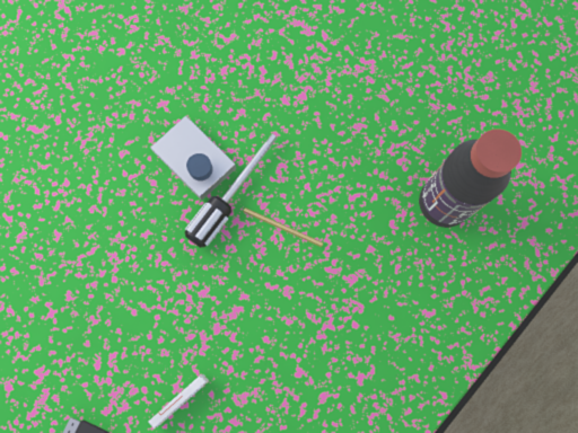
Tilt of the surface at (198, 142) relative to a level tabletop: 0 degrees
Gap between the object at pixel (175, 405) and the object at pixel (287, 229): 13.8 cm
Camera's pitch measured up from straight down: 13 degrees
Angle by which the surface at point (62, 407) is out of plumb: 90 degrees
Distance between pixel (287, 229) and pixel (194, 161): 9.8 cm
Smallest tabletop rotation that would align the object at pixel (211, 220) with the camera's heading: 35 degrees
